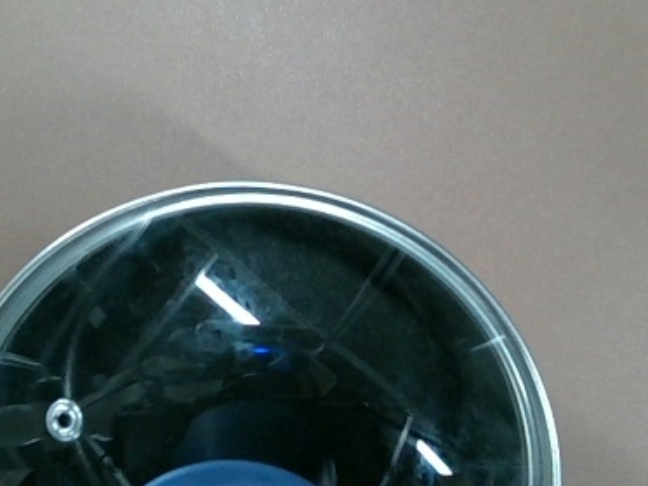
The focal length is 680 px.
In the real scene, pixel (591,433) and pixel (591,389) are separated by 18 millimeters, point to point.
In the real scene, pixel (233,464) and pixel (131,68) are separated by 166 millimeters, point to point.
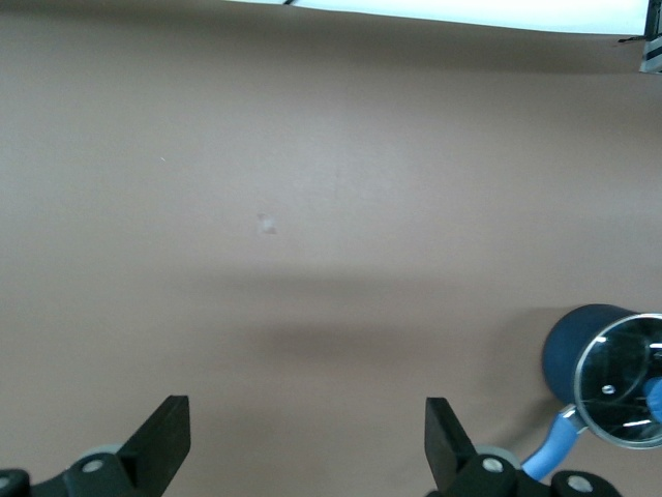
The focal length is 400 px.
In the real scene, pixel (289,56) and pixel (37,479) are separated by 681 millimeters, point to point.
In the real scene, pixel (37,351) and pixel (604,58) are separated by 865 millimeters, point to point.
